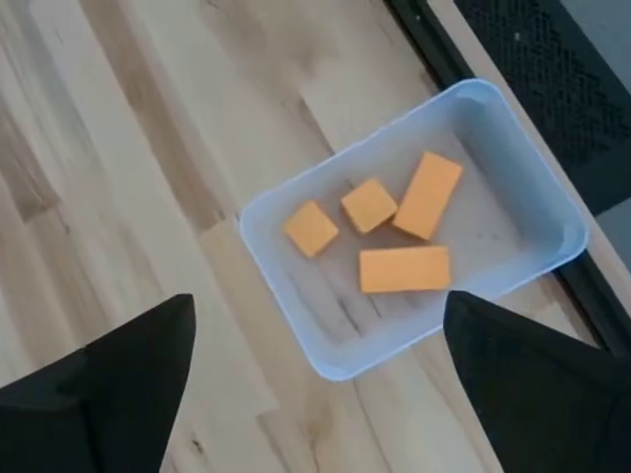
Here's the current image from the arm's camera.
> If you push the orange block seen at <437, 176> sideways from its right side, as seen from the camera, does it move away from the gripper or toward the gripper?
Toward the gripper
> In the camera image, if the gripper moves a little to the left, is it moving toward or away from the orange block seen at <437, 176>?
Away from
